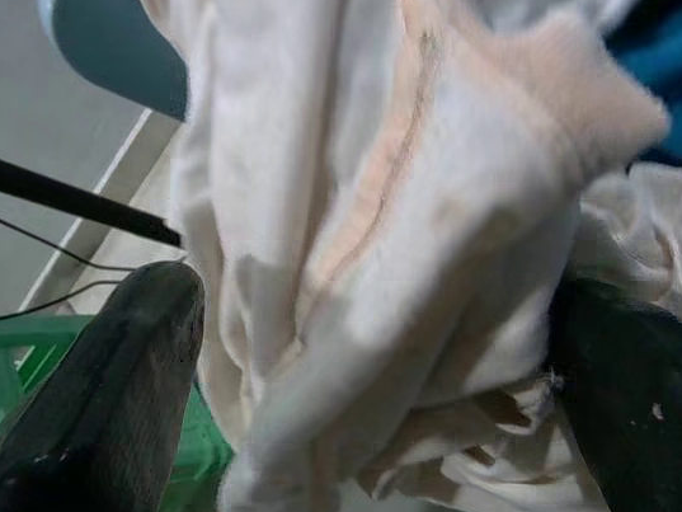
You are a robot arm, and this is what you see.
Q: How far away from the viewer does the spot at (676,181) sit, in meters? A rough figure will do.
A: 0.12 m
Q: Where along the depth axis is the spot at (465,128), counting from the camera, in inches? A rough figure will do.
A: 3 in
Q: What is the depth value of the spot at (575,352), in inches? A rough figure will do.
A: 3 in
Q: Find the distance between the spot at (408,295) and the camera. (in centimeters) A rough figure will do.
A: 7 cm
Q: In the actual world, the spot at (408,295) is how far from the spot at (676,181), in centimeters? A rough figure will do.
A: 8 cm
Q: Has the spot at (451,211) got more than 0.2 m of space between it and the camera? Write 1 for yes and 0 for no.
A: 0
